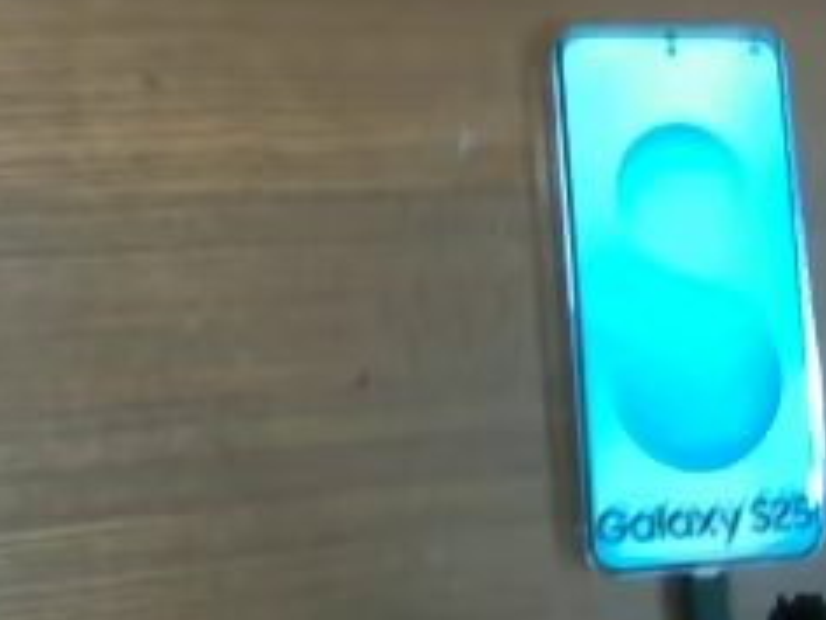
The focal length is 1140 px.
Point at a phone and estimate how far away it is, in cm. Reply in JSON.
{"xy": [701, 457], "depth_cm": 30.4}
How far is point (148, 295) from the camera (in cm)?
28.7
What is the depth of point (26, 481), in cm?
27.6
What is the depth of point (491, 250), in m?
0.307
